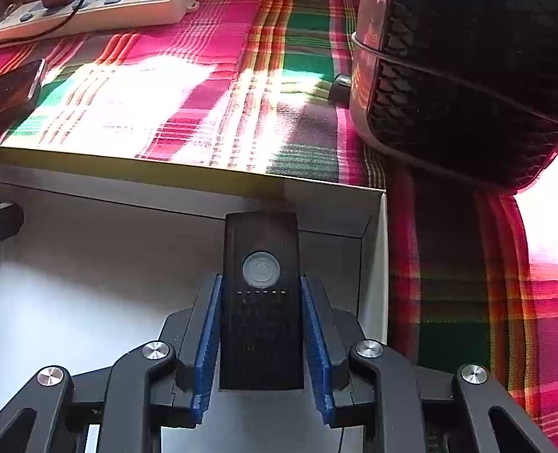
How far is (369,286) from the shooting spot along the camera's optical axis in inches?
4.83

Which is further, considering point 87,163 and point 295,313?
point 87,163

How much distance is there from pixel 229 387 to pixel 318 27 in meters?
0.28

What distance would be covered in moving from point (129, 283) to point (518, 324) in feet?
0.59

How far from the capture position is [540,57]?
9.6 cm

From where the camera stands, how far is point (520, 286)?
0.14m

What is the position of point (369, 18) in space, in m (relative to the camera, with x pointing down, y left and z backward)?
(-0.087, -0.040, -0.126)

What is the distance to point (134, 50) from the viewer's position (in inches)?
9.56

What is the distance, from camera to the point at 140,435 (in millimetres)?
54

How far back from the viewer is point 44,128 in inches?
7.60

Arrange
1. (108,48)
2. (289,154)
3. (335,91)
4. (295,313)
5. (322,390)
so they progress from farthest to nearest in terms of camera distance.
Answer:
(108,48) → (335,91) → (289,154) → (295,313) → (322,390)

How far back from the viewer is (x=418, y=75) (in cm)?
12.8

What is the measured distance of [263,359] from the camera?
10.7 centimetres

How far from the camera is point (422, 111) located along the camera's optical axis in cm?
14.0

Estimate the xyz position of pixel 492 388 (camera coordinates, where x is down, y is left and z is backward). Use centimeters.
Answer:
(3.9, -5.0, -6.5)

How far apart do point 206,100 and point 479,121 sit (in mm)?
157

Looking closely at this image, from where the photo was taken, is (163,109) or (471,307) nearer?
(471,307)

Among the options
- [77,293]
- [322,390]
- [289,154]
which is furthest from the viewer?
[289,154]

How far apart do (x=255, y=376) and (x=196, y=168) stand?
78 millimetres

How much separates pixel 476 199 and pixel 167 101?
19.4 cm

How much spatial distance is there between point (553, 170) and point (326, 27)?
0.22 meters

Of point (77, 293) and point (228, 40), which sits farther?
point (228, 40)

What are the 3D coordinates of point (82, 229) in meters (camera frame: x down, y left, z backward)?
(0.003, 0.096, -0.152)
